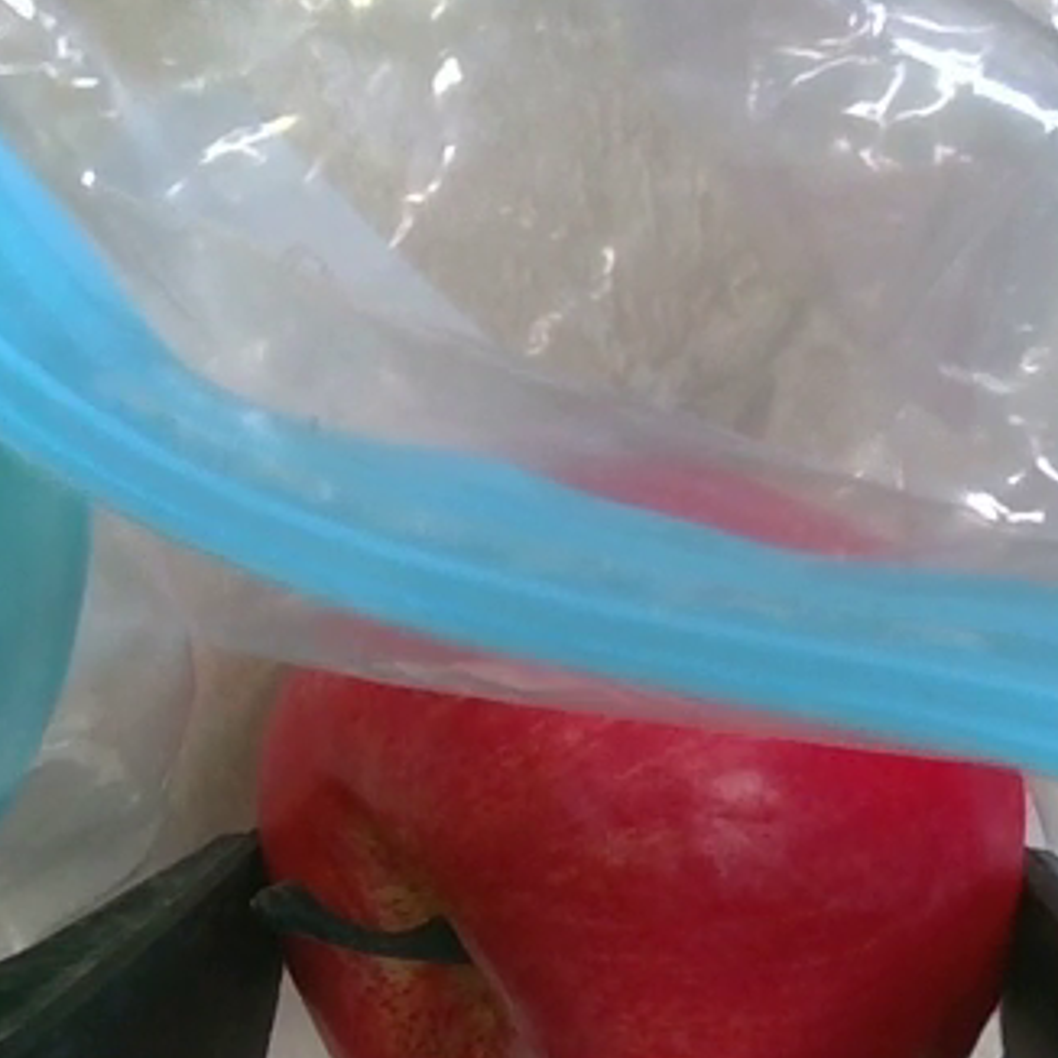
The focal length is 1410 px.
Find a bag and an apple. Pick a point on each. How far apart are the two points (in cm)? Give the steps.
Bag: at (592, 186), depth ≈ 16.9 cm
Apple: at (647, 926), depth ≈ 11.2 cm
Difference in the image plane ≈ 7.8 cm
Depth difference = 16.9 − 11.2 = 5.7 cm
Total distance = √(difference in the image plane² + depth difference²) = √(7.8² + 5.7²) = 9.7 cm
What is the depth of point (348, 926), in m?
0.125
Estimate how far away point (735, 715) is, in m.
0.108
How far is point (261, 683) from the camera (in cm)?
15.9
